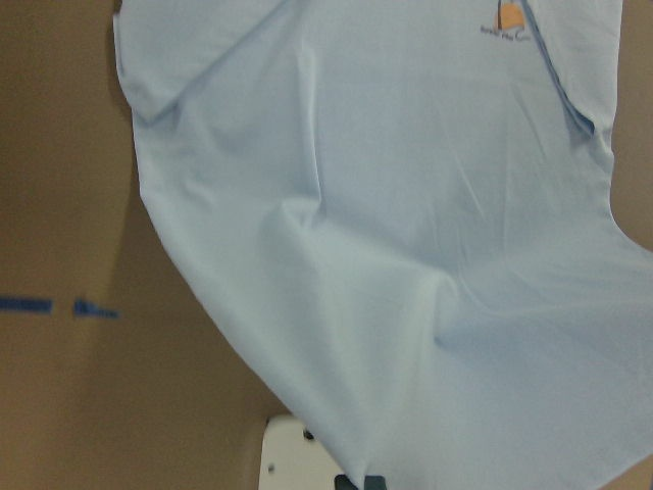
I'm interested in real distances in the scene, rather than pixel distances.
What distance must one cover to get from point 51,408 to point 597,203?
1.814 feet

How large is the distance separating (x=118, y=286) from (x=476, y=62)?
0.382 m

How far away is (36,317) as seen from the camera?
0.349 meters

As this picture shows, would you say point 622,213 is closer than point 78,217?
No

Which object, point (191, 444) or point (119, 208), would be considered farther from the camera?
point (191, 444)

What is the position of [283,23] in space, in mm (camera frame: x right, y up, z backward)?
(-36, 184, -390)

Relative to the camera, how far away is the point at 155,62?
0.363 m

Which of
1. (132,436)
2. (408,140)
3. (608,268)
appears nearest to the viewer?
(132,436)

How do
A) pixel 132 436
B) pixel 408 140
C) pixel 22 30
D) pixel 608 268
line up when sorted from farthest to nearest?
pixel 608 268
pixel 408 140
pixel 132 436
pixel 22 30

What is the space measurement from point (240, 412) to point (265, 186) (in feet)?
0.632

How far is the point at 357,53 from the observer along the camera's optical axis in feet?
1.373

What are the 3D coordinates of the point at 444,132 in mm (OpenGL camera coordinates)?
(111, 109, -449)

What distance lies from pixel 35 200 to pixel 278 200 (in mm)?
178

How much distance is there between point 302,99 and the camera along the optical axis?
39.7cm

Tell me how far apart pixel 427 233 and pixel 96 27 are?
31.7 cm

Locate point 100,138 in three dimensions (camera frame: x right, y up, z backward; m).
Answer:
(-0.170, 0.082, -0.357)

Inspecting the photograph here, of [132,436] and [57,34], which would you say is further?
[132,436]

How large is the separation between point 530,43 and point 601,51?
3.86 inches

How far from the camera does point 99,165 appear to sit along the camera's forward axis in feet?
1.174

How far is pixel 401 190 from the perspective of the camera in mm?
433

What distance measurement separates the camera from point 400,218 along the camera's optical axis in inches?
16.96

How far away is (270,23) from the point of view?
386 mm

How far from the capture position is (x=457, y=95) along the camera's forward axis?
453 millimetres
